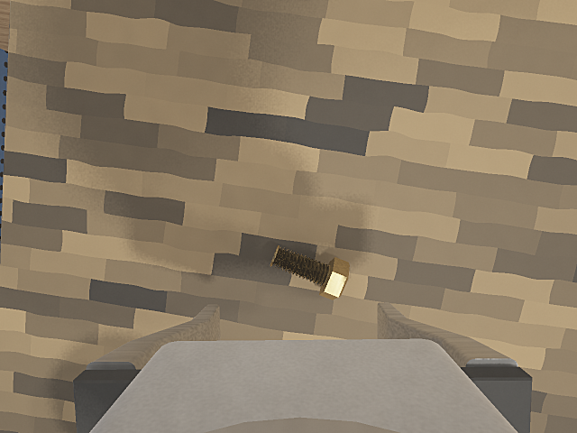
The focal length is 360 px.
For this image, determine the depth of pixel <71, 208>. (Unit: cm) 19.2 cm
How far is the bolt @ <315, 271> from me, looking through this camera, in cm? 17.7 cm
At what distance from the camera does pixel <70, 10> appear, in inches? 7.1 in
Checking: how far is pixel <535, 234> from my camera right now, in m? 0.186 m
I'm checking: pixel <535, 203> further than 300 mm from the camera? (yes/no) No
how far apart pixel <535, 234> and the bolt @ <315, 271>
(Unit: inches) 4.6 in
